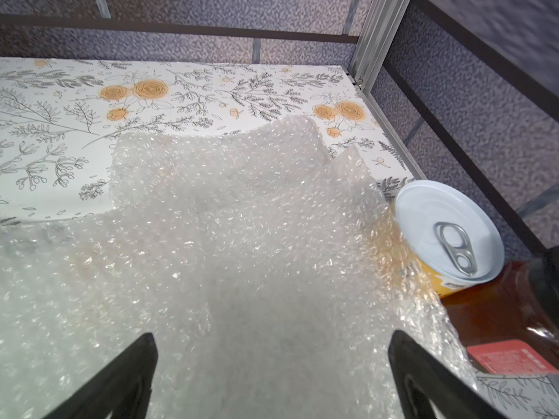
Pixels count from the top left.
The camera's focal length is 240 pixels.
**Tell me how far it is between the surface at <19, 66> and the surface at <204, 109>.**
Roughly 229 mm

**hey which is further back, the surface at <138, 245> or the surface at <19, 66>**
The surface at <19, 66>

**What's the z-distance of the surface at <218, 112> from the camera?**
Roughly 287 mm

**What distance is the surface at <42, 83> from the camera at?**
Roughly 265 mm

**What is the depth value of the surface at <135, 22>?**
Roughly 327 mm

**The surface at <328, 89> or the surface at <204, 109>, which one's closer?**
The surface at <204, 109>

